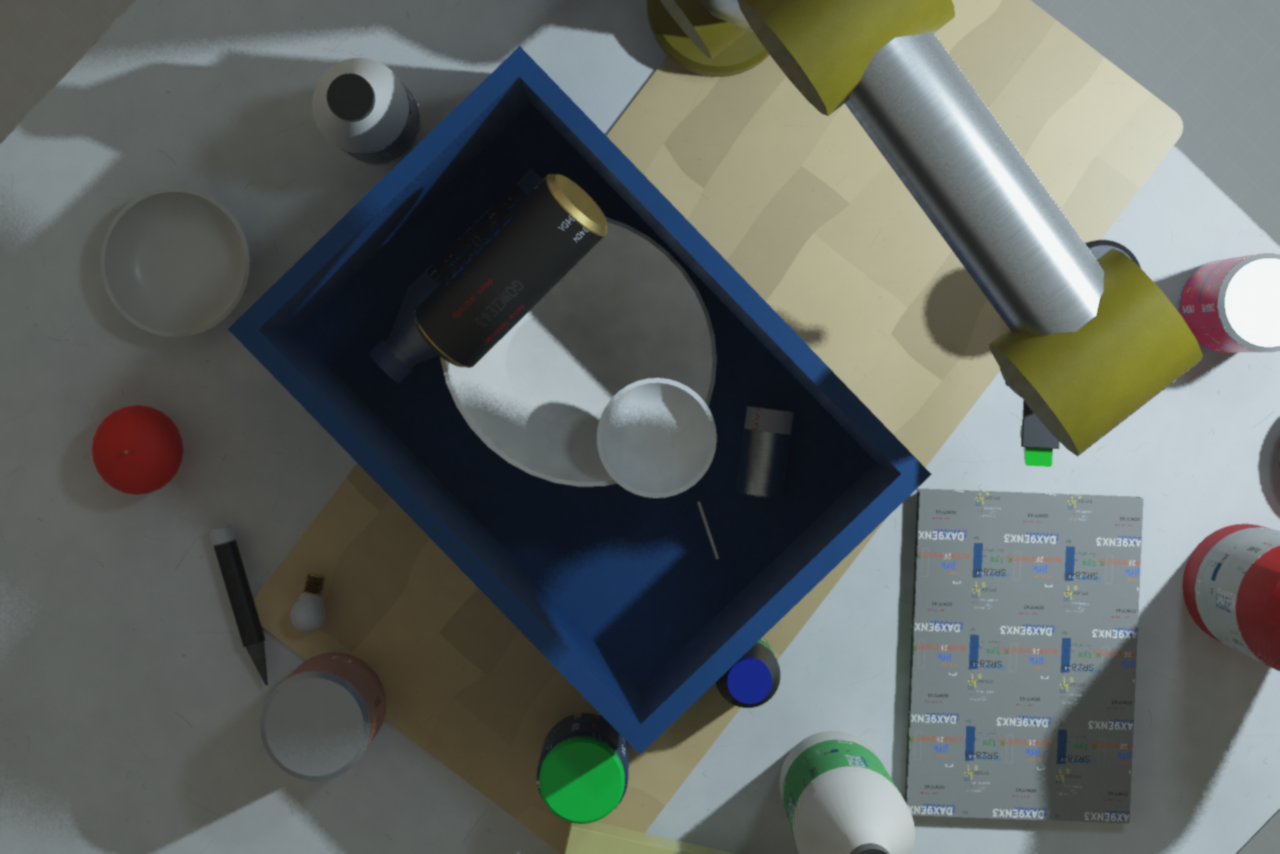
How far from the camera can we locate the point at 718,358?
1721mm

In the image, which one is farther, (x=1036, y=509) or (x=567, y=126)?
(x=1036, y=509)

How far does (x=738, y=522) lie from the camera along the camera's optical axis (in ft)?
5.659

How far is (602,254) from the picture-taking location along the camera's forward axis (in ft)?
5.501

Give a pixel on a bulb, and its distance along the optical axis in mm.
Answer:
(310, 605), 1708 mm

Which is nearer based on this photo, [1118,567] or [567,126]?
[567,126]

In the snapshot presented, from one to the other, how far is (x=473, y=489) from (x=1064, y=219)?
58.4 centimetres

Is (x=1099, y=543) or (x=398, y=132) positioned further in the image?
(x=1099, y=543)

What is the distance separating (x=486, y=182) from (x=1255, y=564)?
58.9 cm

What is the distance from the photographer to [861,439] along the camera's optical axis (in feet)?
5.367

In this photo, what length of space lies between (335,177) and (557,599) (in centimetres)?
33.8

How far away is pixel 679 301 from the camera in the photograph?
167.3 centimetres

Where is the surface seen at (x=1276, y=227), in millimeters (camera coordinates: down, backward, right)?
(-214, -2600, 681)

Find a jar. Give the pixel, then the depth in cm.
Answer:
(583, 768), 162.4 cm

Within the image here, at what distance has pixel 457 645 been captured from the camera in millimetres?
1731

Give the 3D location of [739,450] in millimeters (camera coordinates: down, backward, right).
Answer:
(17, -1723, 71)

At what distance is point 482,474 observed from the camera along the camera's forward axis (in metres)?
1.724

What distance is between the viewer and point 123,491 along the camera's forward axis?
5.545 ft

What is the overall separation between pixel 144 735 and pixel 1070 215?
0.756 meters
